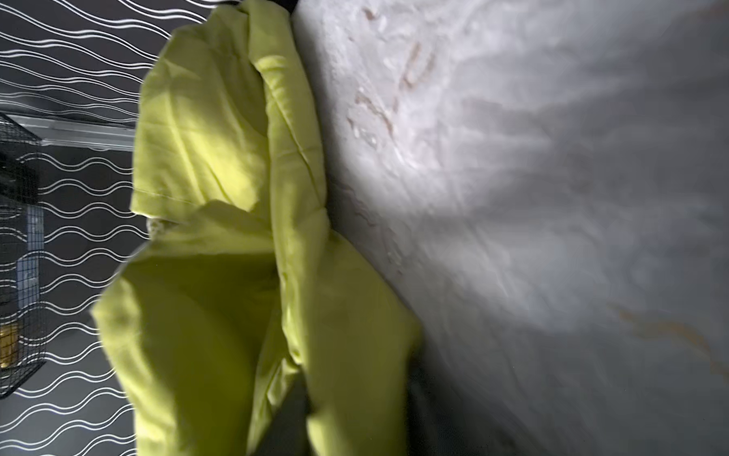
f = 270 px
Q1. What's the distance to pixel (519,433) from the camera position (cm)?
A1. 6.9 centimetres

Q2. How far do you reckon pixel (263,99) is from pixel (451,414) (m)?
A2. 0.155 metres

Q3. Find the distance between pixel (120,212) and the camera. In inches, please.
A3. 20.9 inches

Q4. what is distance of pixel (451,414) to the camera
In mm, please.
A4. 88 millimetres

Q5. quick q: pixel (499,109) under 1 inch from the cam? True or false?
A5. false

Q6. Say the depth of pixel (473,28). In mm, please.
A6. 77 millimetres

